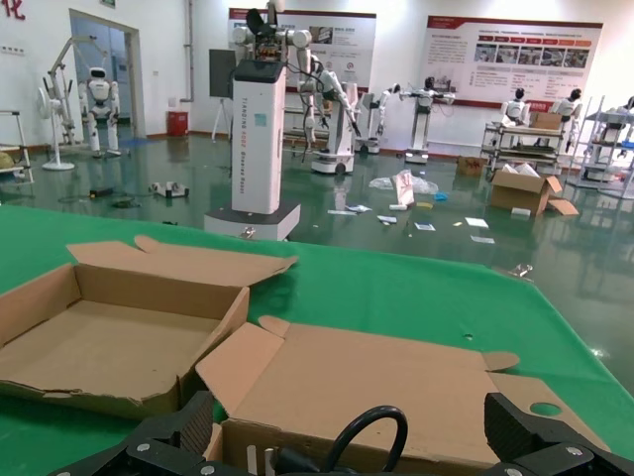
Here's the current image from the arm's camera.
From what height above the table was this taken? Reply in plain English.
The camera is at 28.0 centimetres.
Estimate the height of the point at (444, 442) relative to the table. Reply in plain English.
It's 4.0 centimetres up.
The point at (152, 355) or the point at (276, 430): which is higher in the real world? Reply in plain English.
The point at (276, 430) is higher.
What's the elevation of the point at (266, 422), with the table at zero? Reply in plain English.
Its height is 5.1 centimetres.
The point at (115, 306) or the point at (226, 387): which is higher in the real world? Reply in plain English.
It's the point at (226, 387).
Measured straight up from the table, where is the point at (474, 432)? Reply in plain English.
Its height is 3.2 centimetres.
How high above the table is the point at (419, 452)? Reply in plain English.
It's 4.8 centimetres up.
